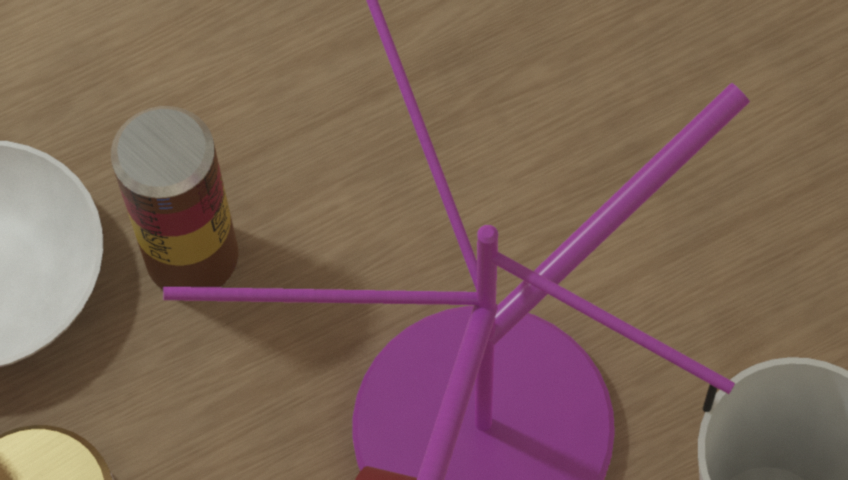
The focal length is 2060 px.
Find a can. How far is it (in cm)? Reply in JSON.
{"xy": [175, 198], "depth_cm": 104.8}
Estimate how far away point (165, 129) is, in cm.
105.7
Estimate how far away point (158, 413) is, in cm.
113.3
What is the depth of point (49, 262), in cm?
117.0
